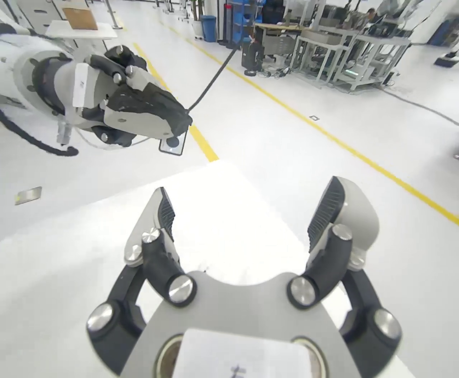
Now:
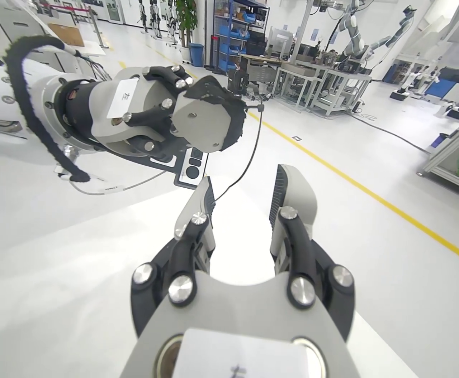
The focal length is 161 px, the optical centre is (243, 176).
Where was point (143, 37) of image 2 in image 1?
[156, 12]
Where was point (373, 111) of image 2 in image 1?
[409, 83]
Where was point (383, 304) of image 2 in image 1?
[390, 288]
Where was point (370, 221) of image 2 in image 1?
[388, 206]
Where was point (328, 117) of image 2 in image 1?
[353, 93]
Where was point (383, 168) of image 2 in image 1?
[413, 150]
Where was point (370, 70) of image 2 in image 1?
[410, 31]
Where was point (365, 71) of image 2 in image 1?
[404, 33]
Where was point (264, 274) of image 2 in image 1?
[255, 253]
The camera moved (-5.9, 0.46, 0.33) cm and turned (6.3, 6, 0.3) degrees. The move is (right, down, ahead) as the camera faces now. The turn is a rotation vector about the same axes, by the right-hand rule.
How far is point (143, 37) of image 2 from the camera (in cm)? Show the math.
In image 1: (156, 12)
Lens distortion: small
With the camera's turn undone = (156, 12) rotated by (-6.3, -6, -0.3) degrees = (142, 37)
Disparity in x = 142 - 143 = -1 px, too small to triangulate
Estimated depth: about 557.7 cm
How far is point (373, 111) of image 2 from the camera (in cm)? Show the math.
In image 1: (409, 83)
Lens distortion: small
With the camera's turn undone = (409, 83) rotated by (-6.3, -6, -0.3) degrees = (370, 112)
Disparity in x = 370 - 373 = -3 px, too small to triangulate
Estimated depth: about 409.6 cm
